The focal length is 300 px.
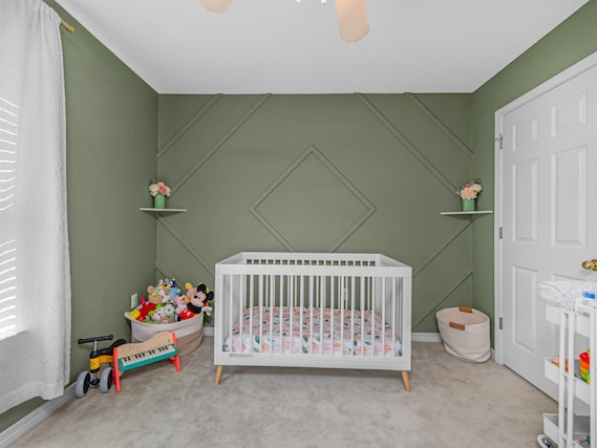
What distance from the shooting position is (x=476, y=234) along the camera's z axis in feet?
9.03

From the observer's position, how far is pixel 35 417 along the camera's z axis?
1.58m

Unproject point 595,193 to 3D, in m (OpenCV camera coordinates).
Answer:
(1.60, -0.16, 1.63)

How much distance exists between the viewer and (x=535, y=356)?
2.07 meters

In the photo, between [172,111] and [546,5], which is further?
[172,111]

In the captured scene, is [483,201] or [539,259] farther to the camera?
[483,201]

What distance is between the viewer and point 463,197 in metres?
2.70

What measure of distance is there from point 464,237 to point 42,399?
3289mm

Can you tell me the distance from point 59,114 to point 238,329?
1675 mm

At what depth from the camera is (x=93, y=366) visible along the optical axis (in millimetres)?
1892

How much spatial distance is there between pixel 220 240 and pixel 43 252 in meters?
1.49

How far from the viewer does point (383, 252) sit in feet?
9.35

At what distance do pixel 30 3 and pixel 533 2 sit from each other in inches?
105

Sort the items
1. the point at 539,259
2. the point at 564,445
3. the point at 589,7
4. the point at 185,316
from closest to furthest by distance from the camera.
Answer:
the point at 564,445 < the point at 589,7 < the point at 539,259 < the point at 185,316

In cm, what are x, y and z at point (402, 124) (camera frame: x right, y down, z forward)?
(98, -94, 284)

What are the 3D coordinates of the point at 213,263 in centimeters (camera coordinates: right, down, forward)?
(-83, 39, 290)

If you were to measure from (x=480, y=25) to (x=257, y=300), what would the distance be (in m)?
2.69

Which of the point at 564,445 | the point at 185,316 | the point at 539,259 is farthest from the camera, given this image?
the point at 185,316

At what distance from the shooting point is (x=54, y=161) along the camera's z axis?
156 cm

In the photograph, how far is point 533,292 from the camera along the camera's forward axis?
212 centimetres

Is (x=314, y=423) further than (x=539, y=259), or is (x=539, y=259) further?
(x=539, y=259)

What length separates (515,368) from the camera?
2249 millimetres

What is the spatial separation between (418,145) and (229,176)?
71.8 inches
